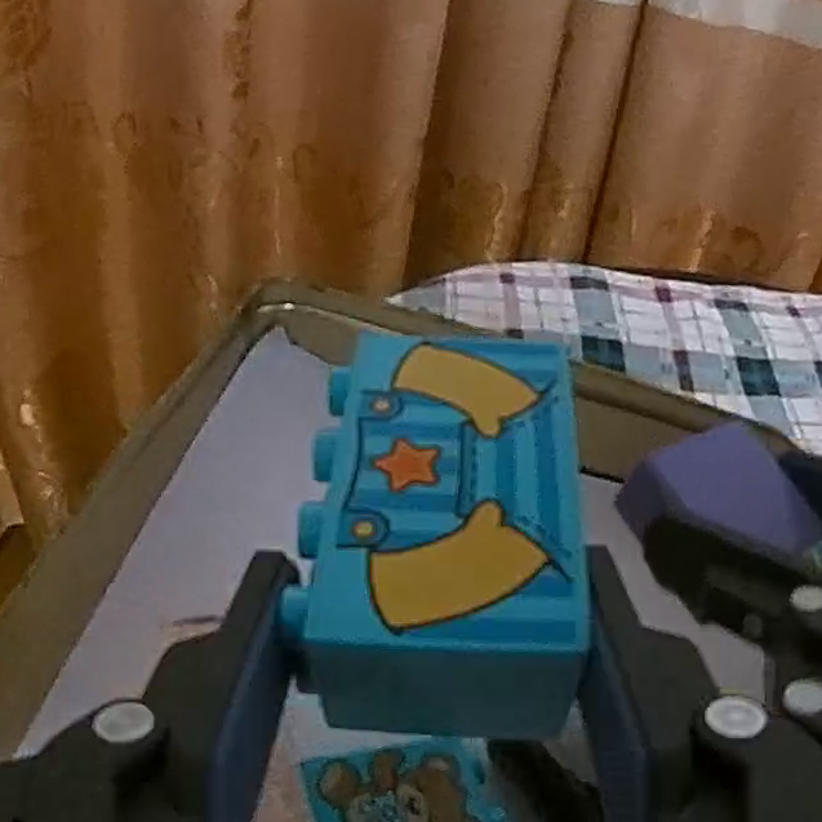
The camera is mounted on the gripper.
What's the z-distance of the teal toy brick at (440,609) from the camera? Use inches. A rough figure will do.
4 inches
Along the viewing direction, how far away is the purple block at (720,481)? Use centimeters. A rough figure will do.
17 centimeters
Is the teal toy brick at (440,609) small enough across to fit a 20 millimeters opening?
No
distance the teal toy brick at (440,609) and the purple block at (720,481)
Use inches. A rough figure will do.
4 inches
